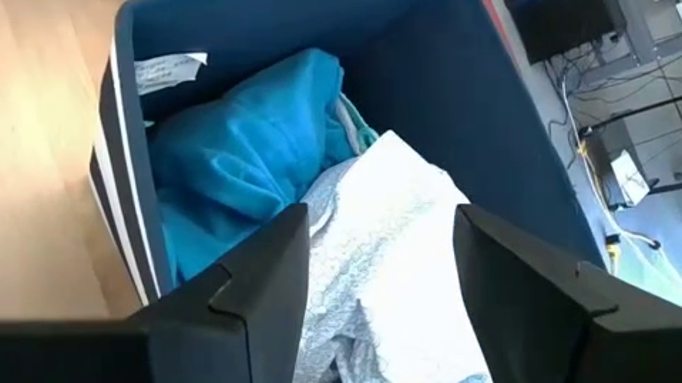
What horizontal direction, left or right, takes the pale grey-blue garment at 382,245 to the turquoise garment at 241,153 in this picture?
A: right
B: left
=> B: left
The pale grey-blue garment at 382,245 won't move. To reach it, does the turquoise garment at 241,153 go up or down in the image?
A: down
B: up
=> A: down
